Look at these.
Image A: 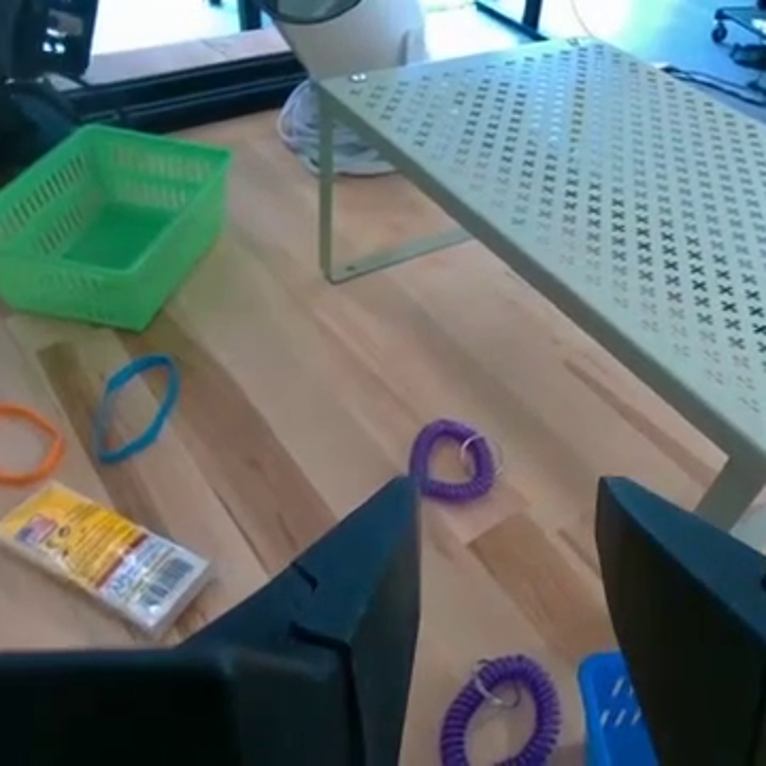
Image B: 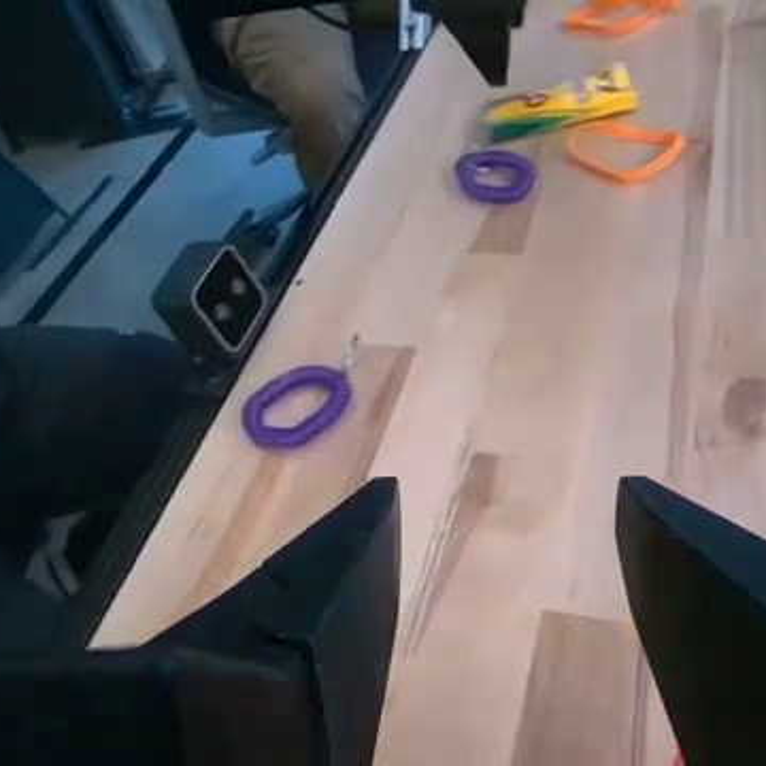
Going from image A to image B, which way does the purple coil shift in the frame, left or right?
left
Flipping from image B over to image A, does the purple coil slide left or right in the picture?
right
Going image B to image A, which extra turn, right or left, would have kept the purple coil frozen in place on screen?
right
